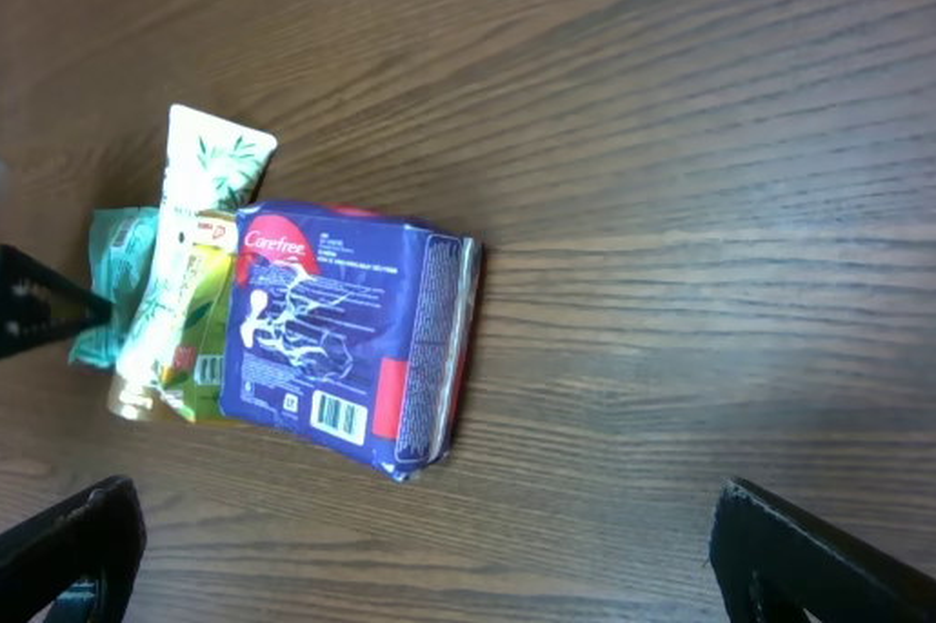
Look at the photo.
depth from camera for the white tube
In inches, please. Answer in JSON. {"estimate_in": 14.8}
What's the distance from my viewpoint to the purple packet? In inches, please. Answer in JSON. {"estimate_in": 11.2}
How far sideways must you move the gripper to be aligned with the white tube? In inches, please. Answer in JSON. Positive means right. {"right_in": -5.9}
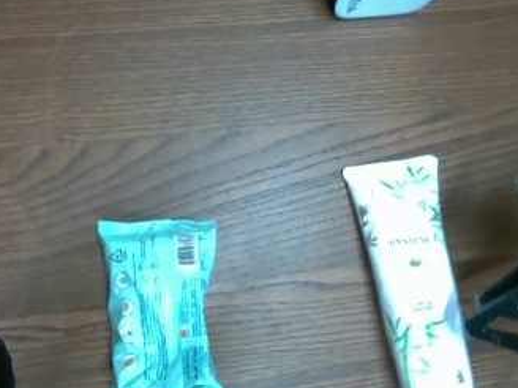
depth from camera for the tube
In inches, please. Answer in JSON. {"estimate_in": 15.2}
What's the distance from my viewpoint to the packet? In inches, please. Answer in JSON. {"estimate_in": 13.9}
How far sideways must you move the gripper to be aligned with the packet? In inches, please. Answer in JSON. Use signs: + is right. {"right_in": -3.1}
